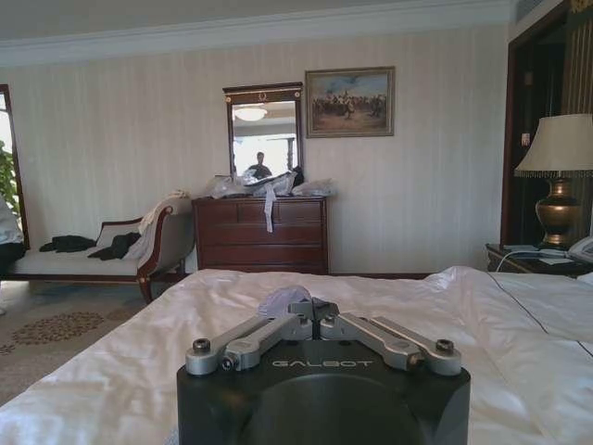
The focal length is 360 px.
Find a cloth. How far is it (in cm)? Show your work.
Pixel: (69, 243)
Edge pixels: (47, 243), (95, 243)
Size in the image = 95 - 47 = 48 px
Physical size ≈ 47.5 cm
Depth = focal length × physical size / size in the image = 360 × 47.5 / 48 = 356.2 cm
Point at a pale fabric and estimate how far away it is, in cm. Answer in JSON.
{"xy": [112, 394], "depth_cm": 75.1}
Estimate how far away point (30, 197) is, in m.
3.954
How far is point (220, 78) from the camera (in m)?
3.502
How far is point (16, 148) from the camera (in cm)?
390.1
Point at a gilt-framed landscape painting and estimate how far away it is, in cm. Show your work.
Pixel: (350, 99)
Edge pixels: (307, 103), (393, 101)
Size in the image = √((393 - 307)² + (103 - 101)²) = 86 px
Physical size ≈ 79.0 cm
Depth = focal length × physical size / size in the image = 360 × 79.0 / 86 = 330.7 cm
